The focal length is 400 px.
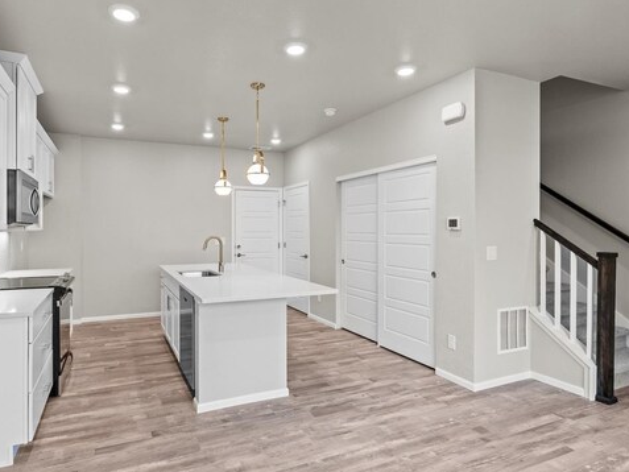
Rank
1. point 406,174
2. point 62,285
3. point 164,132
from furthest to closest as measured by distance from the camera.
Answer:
point 164,132 > point 406,174 > point 62,285

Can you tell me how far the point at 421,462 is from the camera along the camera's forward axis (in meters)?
2.46

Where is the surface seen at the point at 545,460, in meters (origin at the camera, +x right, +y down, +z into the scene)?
(1.35, 1.33, 2.54)

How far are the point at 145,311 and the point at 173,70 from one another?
3924 mm

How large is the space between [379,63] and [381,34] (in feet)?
1.67

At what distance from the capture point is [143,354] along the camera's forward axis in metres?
4.27

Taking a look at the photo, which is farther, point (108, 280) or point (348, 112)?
point (108, 280)

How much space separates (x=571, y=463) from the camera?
2519 millimetres

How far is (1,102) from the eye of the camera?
2.62m

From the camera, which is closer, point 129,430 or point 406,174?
point 129,430

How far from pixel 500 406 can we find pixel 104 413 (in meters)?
3.03

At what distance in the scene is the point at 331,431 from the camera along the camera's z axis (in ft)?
9.05

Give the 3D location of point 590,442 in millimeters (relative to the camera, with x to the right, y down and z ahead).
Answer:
(1754, 1325, 2783)

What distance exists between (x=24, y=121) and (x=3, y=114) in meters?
0.37

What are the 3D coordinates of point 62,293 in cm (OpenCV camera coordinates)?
(-206, 47, 310)

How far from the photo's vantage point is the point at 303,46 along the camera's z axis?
9.97 feet

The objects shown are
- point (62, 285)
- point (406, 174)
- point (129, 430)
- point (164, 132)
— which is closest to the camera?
point (129, 430)

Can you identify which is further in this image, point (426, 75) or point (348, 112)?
point (348, 112)

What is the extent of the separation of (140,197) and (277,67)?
3.56 meters

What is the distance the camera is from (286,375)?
357 cm

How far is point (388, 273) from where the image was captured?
4.65 meters

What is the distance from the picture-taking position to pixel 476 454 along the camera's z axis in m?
2.57

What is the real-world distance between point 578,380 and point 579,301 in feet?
4.47
